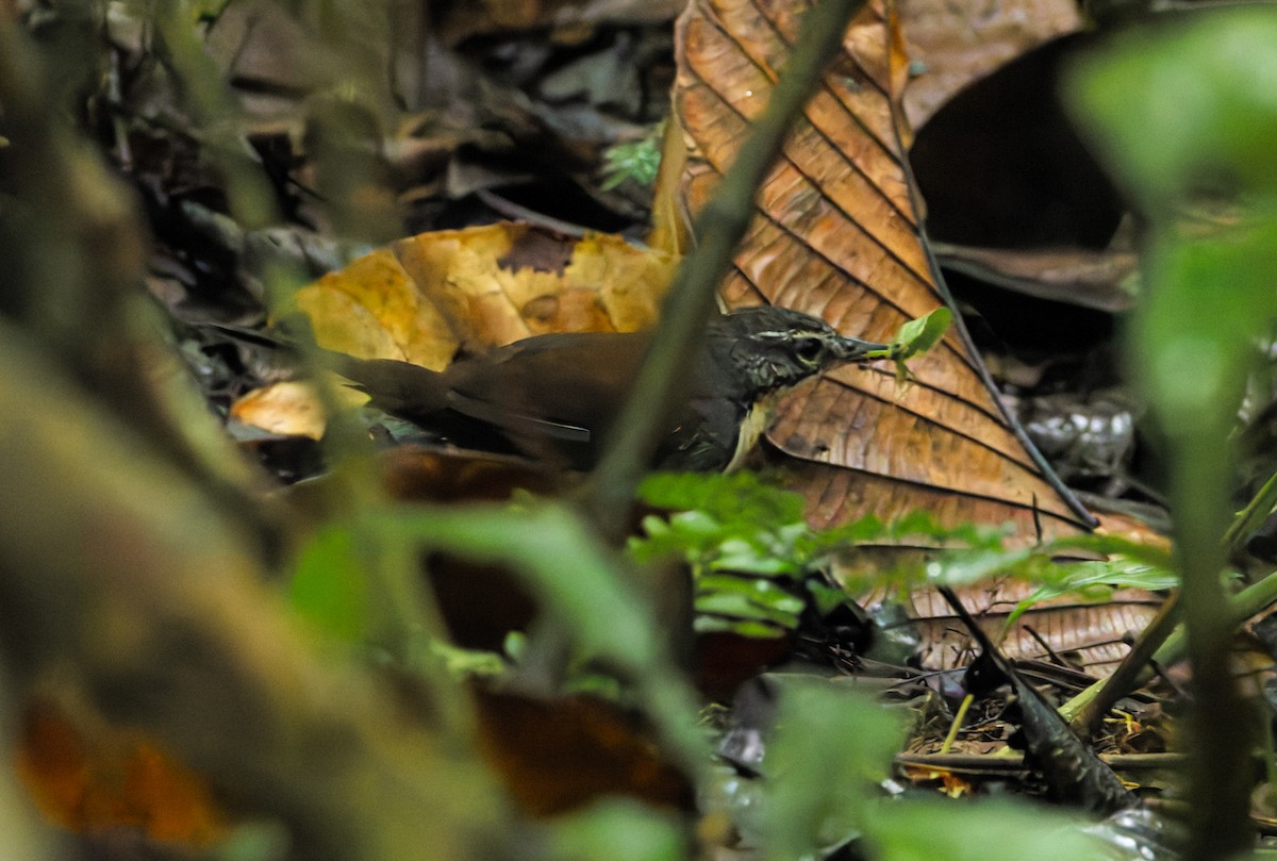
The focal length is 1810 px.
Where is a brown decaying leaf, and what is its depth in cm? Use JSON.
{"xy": [1041, 619], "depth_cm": 53.4}
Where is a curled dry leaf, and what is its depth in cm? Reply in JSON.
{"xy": [467, 303], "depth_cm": 61.3}
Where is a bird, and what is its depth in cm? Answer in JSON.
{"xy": [598, 382], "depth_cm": 49.9}
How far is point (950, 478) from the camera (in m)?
0.56
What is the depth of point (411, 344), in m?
0.59
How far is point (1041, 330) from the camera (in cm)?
80.4
